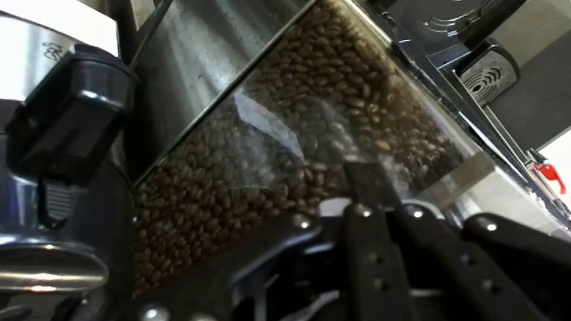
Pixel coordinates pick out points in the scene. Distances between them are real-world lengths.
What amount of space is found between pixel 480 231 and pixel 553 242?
17 mm

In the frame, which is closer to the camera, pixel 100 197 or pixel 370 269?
pixel 370 269

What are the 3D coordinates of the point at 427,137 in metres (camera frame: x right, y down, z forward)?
(0.062, -0.010, 0.191)

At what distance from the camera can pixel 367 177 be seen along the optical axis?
0.155 metres

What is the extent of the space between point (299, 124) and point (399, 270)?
15.3cm

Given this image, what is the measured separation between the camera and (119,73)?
0.629 ft

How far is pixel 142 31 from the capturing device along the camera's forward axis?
391 mm

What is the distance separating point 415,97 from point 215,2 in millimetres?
191

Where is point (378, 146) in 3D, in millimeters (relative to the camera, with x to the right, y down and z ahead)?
(43, -7, 206)

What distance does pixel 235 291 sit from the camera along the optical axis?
99mm

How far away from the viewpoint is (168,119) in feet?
1.058

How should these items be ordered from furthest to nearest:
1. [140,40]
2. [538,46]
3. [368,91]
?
[538,46]
[140,40]
[368,91]

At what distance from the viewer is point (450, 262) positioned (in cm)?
9.6

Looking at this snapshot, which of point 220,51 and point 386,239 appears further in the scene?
point 220,51

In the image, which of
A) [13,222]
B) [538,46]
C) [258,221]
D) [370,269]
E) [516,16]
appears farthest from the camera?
[538,46]

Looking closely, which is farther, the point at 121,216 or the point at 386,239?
the point at 121,216

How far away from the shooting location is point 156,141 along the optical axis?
1.063 feet

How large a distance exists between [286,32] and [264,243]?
0.599ft

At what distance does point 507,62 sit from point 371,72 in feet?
2.287

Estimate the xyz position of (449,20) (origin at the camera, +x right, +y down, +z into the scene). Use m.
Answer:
(0.253, -0.218, 0.679)

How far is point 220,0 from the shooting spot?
1.063 ft

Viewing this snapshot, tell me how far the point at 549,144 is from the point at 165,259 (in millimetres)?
792

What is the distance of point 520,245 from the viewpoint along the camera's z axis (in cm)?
11.1
